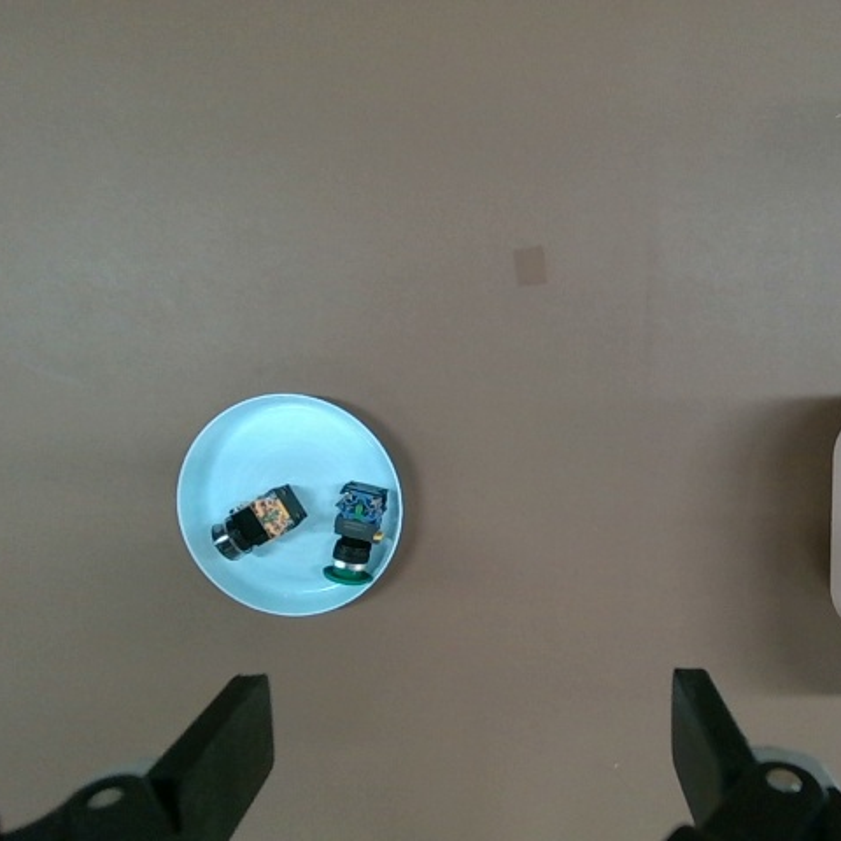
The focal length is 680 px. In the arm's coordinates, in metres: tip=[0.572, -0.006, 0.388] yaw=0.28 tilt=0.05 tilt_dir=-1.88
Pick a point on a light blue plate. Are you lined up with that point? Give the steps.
Light blue plate: at (300, 442)
Where the gripper would land: (521, 439)
Gap right in the picture ≈ -0.183 m
Gap up in the picture ≈ 0.001 m
Picture right, in the arm's axes = (cos(yaw), sin(yaw)) = (cos(0.28), sin(0.28)) = (0.961, 0.276)
Picture up, in the arm's axes = (-sin(yaw), cos(yaw)) = (-0.276, 0.961)
Move = gap right × picture right + gap up × picture up = -0.183 × (0.961, 0.276) + 0.001 × (-0.276, 0.961) = (-0.176, -0.050) m
Goal = tip + move = (0.572, -0.006) + (-0.176, -0.050) = (0.396, -0.056) m
Length of the move = √((-0.176)² + (-0.050)²) = 0.183 m
Lined up (within 0.02 m)? 0.183 ≥ 0.02, so no
